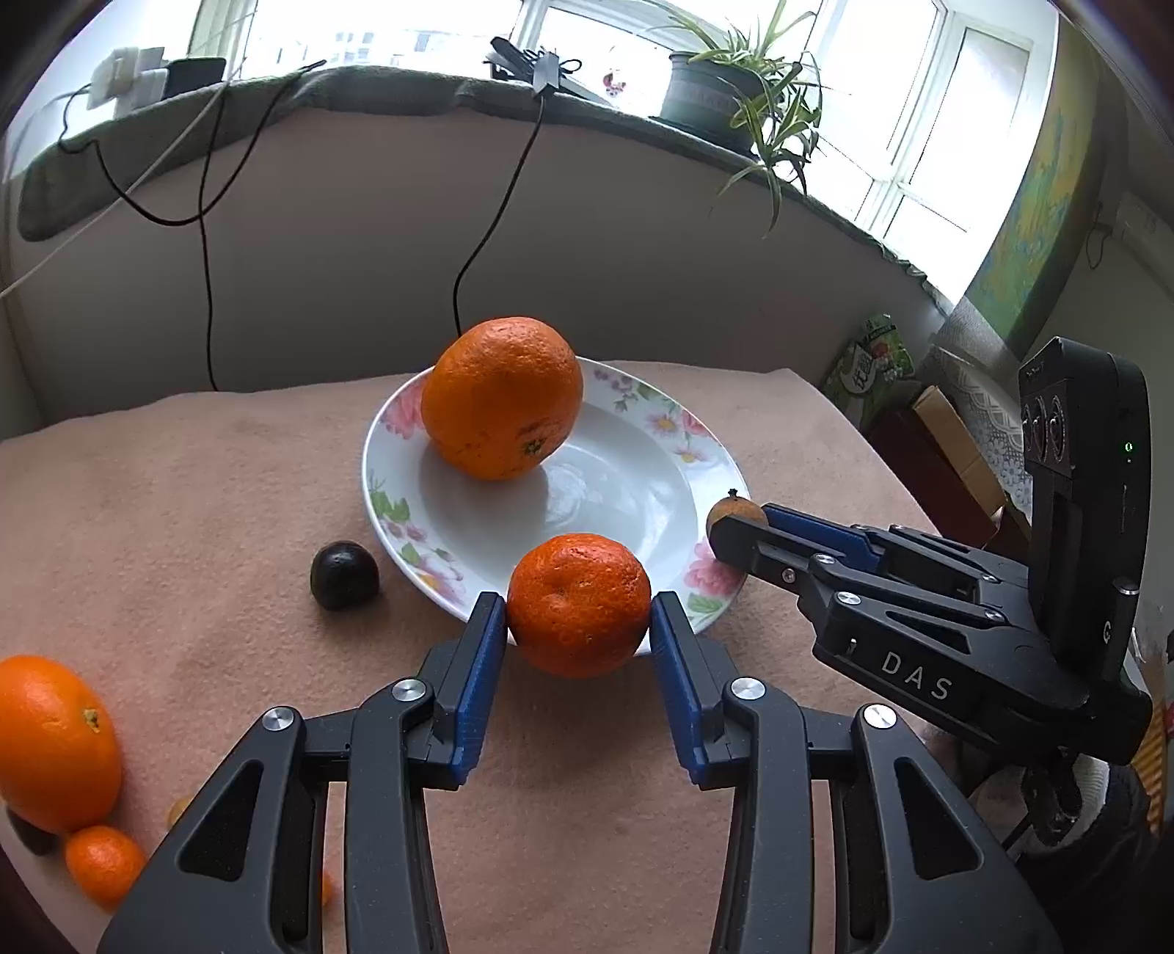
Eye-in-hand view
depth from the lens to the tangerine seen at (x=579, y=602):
11 cm
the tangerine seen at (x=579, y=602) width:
4 cm
